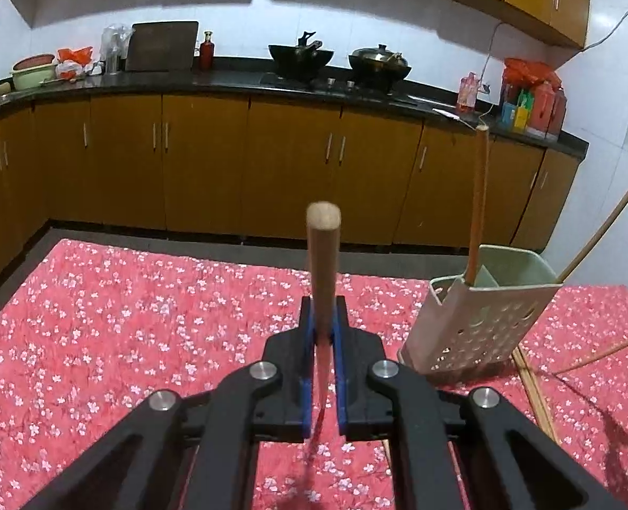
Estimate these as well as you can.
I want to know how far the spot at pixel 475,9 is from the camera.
Around 139.0 cm.
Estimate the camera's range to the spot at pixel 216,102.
116.2 cm, roughly.
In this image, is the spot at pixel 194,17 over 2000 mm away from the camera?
no
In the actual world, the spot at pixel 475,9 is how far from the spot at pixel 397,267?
approx 167.0 cm
